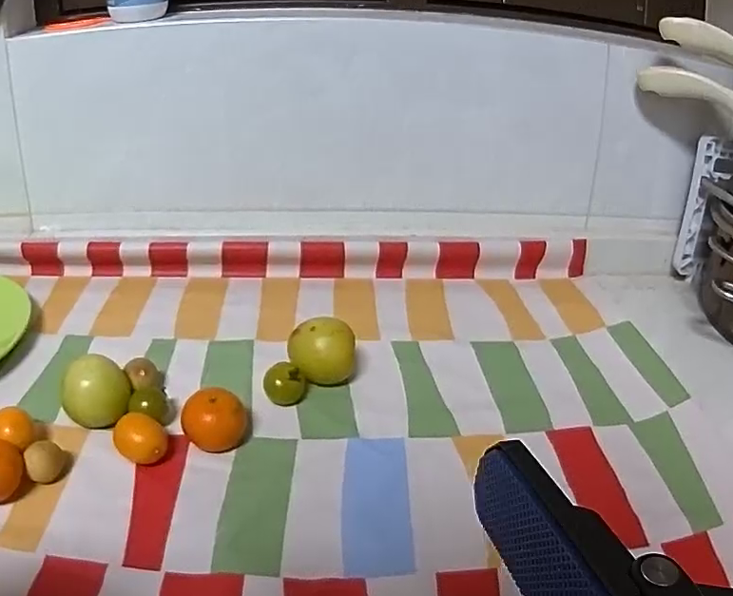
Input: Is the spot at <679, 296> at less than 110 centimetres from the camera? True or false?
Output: true
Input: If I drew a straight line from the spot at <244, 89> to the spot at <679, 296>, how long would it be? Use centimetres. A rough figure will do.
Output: Looks like 51 centimetres.
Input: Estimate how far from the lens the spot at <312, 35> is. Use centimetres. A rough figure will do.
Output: I'd say 48 centimetres.
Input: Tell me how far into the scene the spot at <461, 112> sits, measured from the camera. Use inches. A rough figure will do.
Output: 21 inches, roughly.
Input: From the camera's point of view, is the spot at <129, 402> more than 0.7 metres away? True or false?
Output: false
